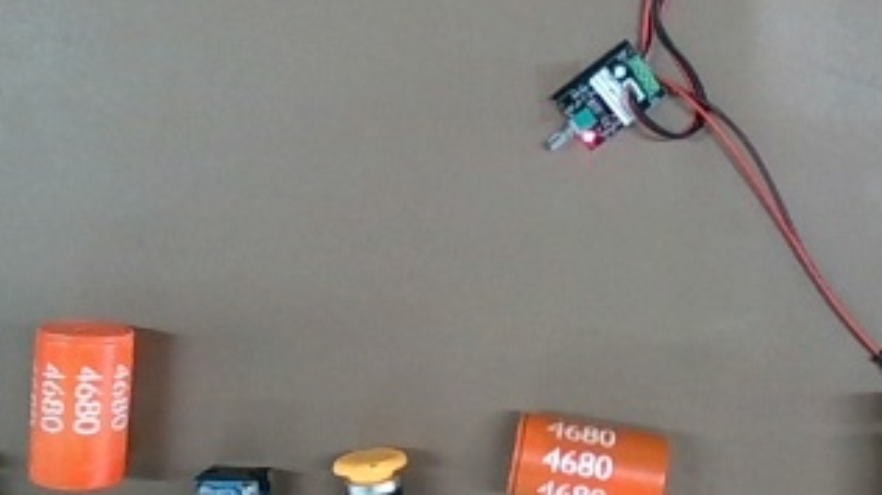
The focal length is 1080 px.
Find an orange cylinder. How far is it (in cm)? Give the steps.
Pixel: (84, 360)
Endpoints: (76, 486), (85, 320)
Size in pixels = sqrt((85 - 76)^2 + (486 - 320)^2) = 166 px
Real size: about 8.5 cm
Depth = focal length * real size / size in pixels = 1080 * 8.5 / 166 = 55.3 cm
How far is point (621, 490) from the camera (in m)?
0.55
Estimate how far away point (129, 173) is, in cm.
56.7
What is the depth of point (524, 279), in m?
0.58
